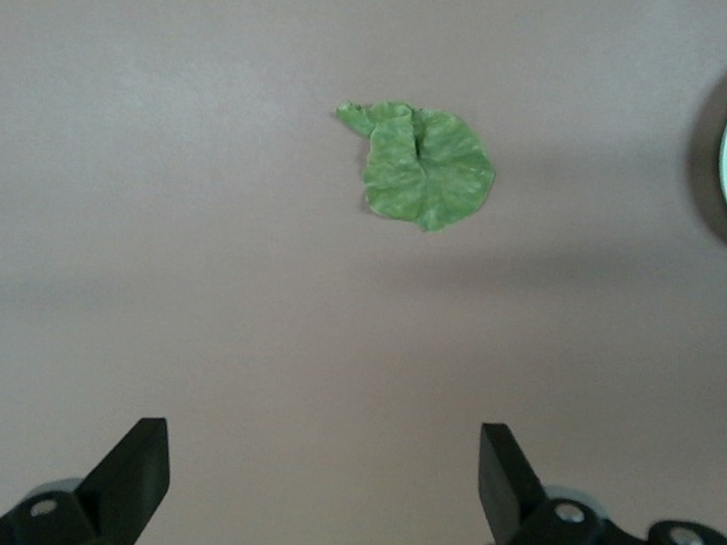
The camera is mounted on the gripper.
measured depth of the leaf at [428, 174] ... 18.2 inches
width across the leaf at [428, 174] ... 4.2 inches
